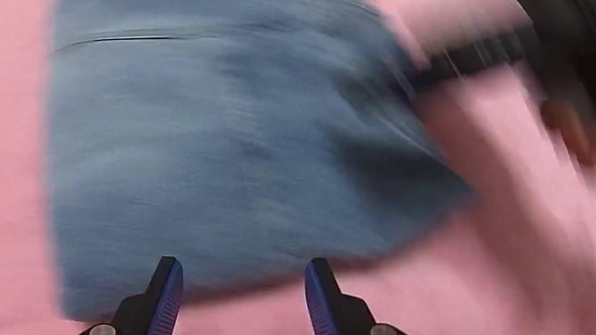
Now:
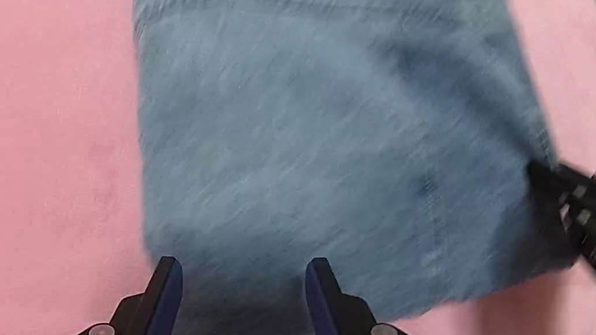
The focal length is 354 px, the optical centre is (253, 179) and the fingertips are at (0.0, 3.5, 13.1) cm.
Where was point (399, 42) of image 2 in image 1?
[239, 49]
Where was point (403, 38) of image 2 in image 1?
[243, 45]
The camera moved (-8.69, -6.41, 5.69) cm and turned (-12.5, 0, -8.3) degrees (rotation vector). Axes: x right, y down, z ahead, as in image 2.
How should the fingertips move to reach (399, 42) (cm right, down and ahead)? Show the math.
In image 1: (239, 49)
Lens distortion: too large to triangulate
Depth by eye: about 17.5 cm
Right of the camera: about 8.2 cm
Down from the camera: about -7.6 cm
Offset = (right, down, depth) - fingertips = (8.2, -7.6, 17.5) - (0.0, 3.5, 13.1) = (8.2, -11.1, 4.4) cm
Would the fingertips close on that exact spot? no
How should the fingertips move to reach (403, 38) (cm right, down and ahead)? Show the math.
In image 1: (243, 45)
Lens distortion: too large to triangulate
Depth by eye: about 17.5 cm
Right of the camera: about 8.5 cm
Down from the camera: about -7.9 cm
Offset = (right, down, depth) - fingertips = (8.5, -7.9, 17.5) - (0.0, 3.5, 13.1) = (8.5, -11.4, 4.4) cm
Would the fingertips close on that exact spot? no
